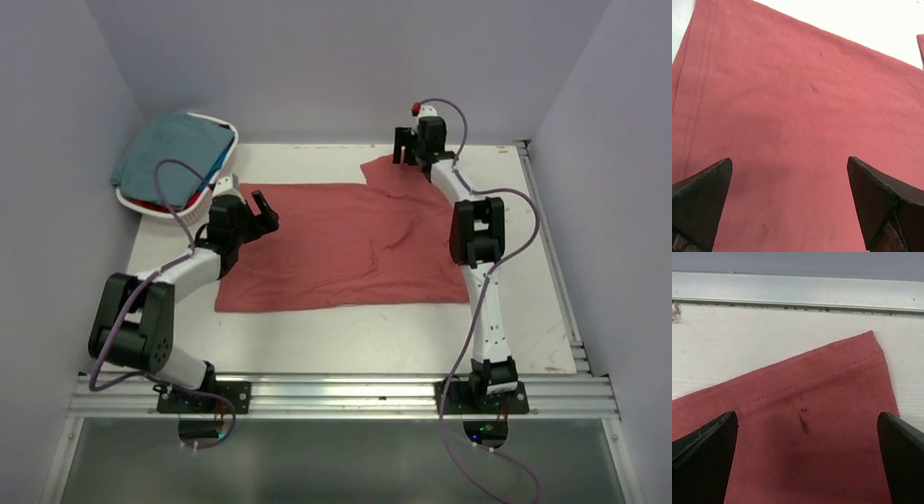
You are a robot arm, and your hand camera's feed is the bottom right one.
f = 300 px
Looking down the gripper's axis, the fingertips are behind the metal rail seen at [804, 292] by 82mm.
